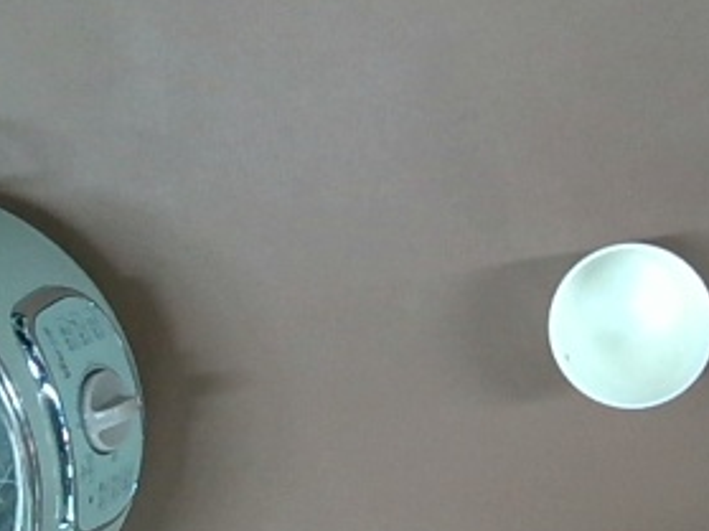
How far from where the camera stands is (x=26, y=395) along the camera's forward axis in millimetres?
452

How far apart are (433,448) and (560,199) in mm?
156

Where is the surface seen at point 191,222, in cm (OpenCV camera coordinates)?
(-8.7, -2.3, 56.0)

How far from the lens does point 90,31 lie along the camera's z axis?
1.828 feet

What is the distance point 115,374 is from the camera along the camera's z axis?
510mm

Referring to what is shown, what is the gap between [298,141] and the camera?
54.3 centimetres

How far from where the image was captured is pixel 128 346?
54.1 centimetres

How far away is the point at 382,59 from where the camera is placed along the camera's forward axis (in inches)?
20.85

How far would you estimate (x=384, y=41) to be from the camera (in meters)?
0.528

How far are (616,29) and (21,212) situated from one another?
0.340 meters

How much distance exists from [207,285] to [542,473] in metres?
0.215

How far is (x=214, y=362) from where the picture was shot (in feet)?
1.863

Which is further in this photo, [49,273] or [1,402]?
[49,273]

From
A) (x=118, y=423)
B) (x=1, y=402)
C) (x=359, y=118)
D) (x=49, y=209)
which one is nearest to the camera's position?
(x=1, y=402)

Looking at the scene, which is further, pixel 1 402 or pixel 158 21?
pixel 158 21

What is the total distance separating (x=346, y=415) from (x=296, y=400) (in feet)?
0.098

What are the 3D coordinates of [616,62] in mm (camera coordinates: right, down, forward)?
(137, -106, 507)

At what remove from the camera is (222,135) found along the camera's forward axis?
1.807 ft

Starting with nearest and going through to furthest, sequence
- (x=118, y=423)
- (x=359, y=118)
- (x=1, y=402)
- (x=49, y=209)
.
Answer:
1. (x=1, y=402)
2. (x=118, y=423)
3. (x=359, y=118)
4. (x=49, y=209)

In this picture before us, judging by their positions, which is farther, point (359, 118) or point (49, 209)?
point (49, 209)

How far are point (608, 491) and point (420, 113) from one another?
0.234m

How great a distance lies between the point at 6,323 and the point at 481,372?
0.240m

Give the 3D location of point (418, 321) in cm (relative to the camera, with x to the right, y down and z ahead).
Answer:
(3.6, 3.1, 54.4)
